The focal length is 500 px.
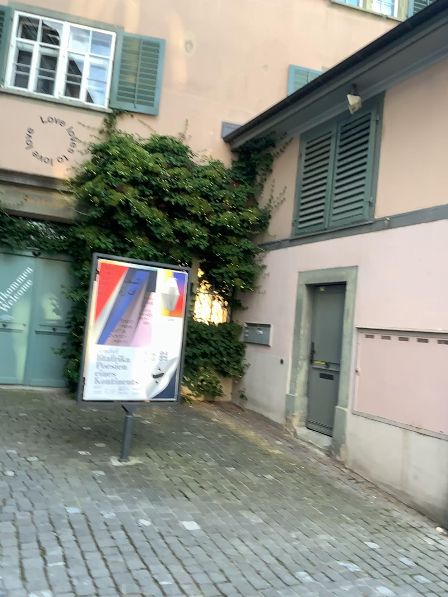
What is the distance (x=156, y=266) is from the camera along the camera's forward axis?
16.4 ft

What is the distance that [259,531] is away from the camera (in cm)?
359

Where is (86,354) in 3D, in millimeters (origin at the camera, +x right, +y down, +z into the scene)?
(-1263, 577, 4586)

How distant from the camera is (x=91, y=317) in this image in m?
4.59

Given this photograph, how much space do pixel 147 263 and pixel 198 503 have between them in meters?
2.30

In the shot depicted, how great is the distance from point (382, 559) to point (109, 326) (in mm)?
2952

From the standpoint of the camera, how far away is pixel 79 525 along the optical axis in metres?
3.23

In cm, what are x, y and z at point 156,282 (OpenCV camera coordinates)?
(-67, -10, 497)

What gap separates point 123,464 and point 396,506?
255 centimetres

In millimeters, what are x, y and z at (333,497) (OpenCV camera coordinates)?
(1012, 1875, 4547)

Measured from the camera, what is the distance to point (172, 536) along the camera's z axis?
3.27 m

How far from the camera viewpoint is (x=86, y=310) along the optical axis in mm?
4625

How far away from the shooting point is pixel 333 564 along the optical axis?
3.31 meters

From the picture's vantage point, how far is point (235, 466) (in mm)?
4906

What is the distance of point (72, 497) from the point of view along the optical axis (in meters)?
3.63
